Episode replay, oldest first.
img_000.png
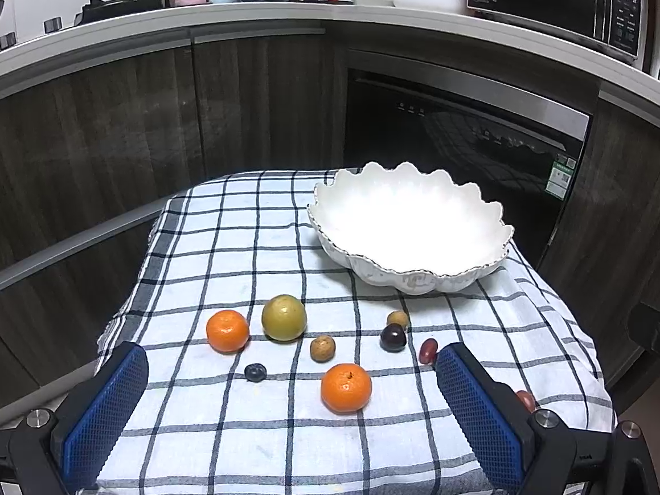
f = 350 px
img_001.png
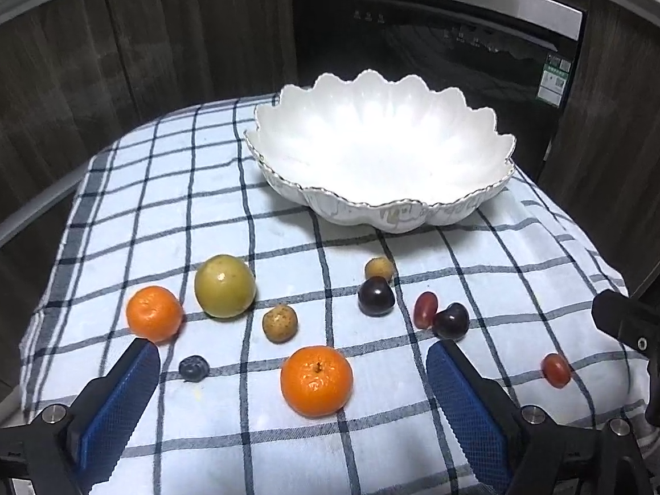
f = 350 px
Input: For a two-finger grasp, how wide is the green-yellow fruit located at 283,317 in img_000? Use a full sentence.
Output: In reality, the green-yellow fruit located at 283,317 in img_000 is 4.8 cm wide.
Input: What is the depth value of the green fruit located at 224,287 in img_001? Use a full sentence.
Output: The green fruit located at 224,287 in img_001 has a depth from the camera of 25.0 cm.
